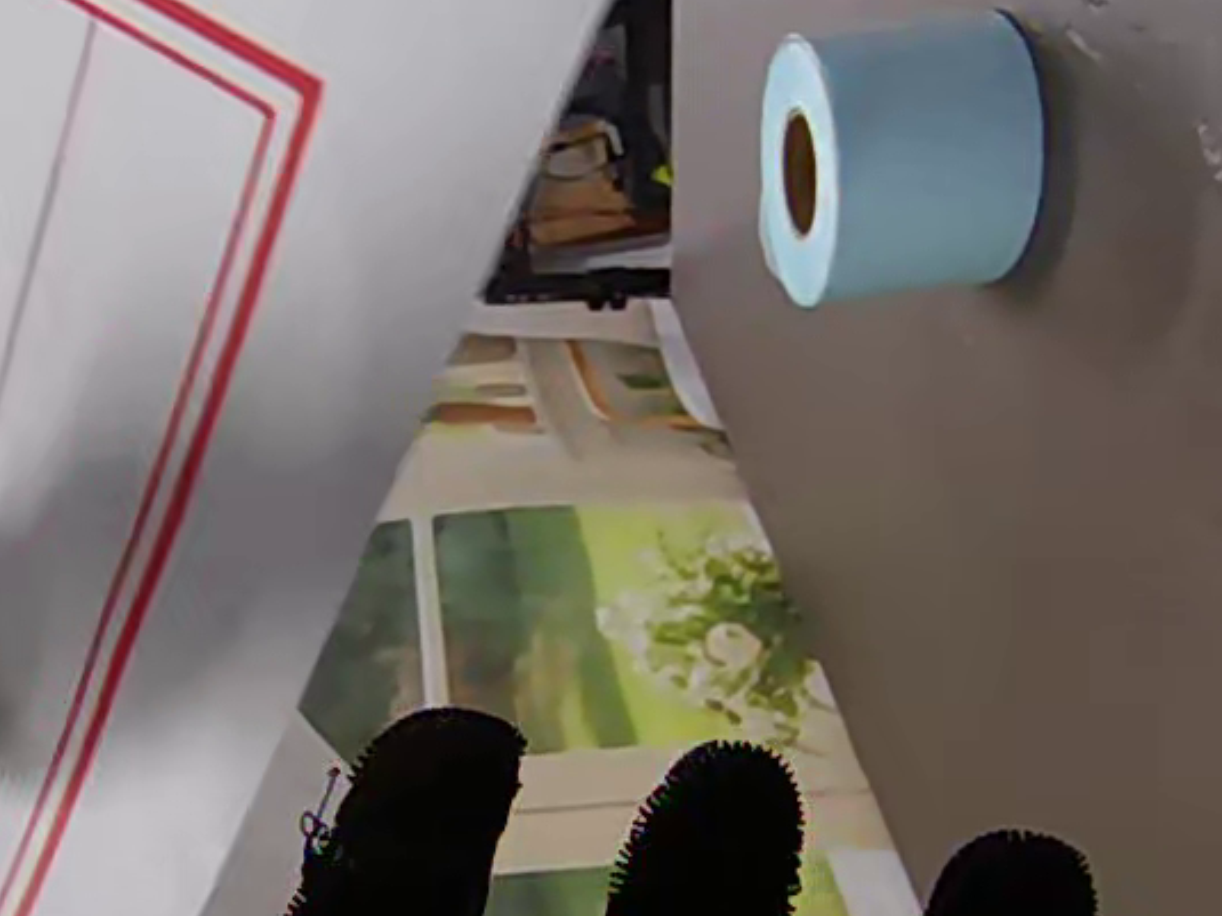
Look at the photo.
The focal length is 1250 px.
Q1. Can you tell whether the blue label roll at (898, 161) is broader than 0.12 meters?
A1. no

